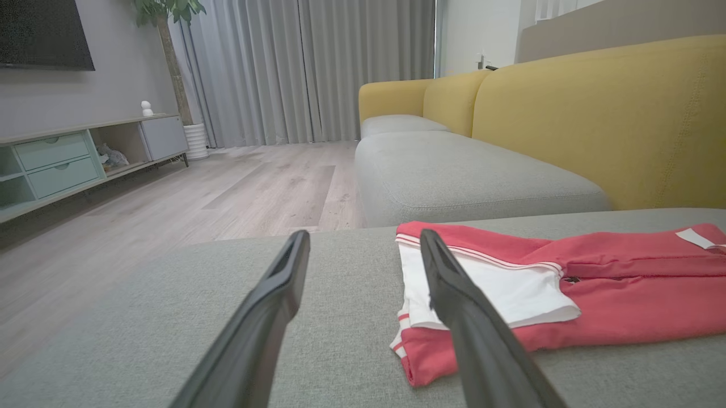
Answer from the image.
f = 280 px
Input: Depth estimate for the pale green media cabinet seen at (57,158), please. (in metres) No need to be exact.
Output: It's 1.46 m away.
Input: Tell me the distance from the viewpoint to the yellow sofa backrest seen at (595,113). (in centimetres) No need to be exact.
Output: Roughly 74 cm from the viewpoint.
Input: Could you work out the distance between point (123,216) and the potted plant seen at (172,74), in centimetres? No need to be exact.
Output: 190 cm
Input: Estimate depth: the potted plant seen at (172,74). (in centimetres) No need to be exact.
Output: Around 271 cm.
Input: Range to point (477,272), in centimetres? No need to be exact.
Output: That's 27 cm.
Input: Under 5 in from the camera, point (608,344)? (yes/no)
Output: No
